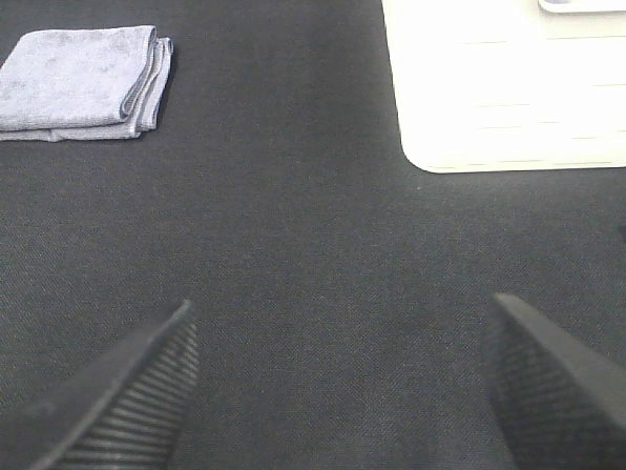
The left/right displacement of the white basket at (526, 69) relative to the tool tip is 5.4 inches to the right.
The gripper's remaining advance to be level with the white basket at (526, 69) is 10.7 inches.
